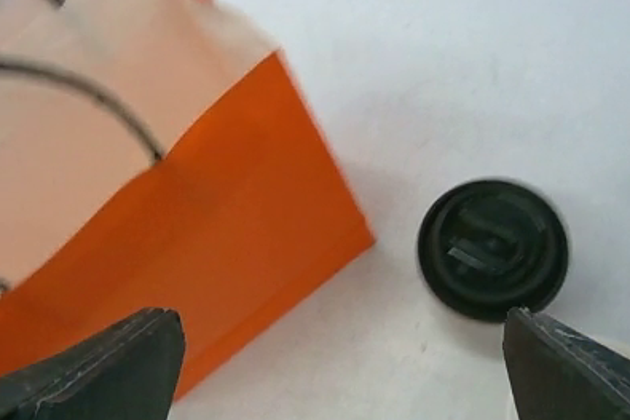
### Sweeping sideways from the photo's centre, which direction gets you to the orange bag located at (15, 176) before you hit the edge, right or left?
Left.

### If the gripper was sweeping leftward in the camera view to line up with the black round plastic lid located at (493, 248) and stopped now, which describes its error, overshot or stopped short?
Overshot.

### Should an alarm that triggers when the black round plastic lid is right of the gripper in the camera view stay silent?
No.

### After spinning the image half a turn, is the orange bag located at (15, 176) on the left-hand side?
No.

